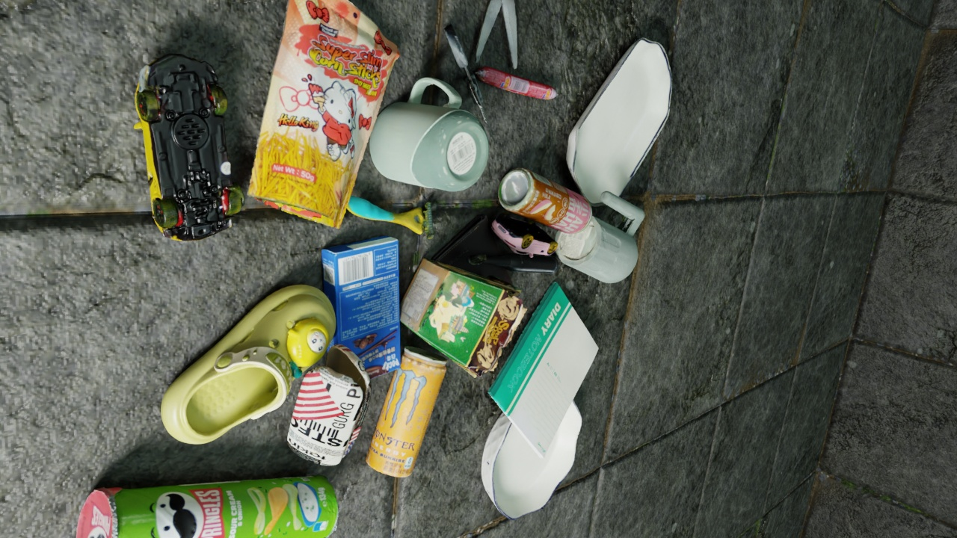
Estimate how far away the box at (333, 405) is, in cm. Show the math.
Edges: (348, 348), (313, 462)
Actual span ~ 12.1 cm
Span in pixels = sqrt((348 - 313)**2 + (462 - 348)**2) = 119 px
Focal length ~ 690 px
Depth = focal length * actual span / span in pixels = 690 * 12.1 / 119 = 70.2 cm
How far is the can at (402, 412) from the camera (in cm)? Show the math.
Edges: (424, 351), (383, 474)
Actual span ~ 15.4 cm
Span in pixels = sqrt((424 - 383)**2 + (474 - 351)**2) = 130 px
Depth = focal length * actual span / span in pixels = 690 * 15.4 / 130 = 81.7 cm
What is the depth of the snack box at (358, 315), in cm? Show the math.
Edges: (367, 239), (372, 378)
Actual span ~ 15.2 cm
Span in pixels = sqrt((372 - 367)**2 + (378 - 239)**2) = 139 px
Depth = focal length * actual span / span in pixels = 690 * 15.2 / 139 = 75.5 cm
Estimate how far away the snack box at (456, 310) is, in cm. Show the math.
Edges: (408, 286), (510, 340)
Actual span ~ 13.4 cm
Span in pixels = sqrt((510 - 408)**2 + (340 - 286)**2) = 115 px
Depth = focal length * actual span / span in pixels = 690 * 13.4 / 115 = 80.4 cm
